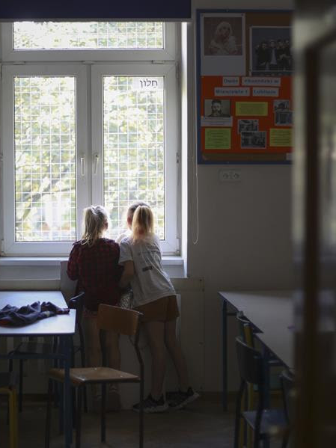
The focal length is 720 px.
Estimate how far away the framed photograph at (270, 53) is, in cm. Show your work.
Endpoints: (270, 26), (270, 74)
True size ~ 34.4 cm
Apparent size = 74 - 26 = 48 px
Distance from the camera = focal length * true size / apparent size = 720 * 34.4 / 48 = 516.0 cm
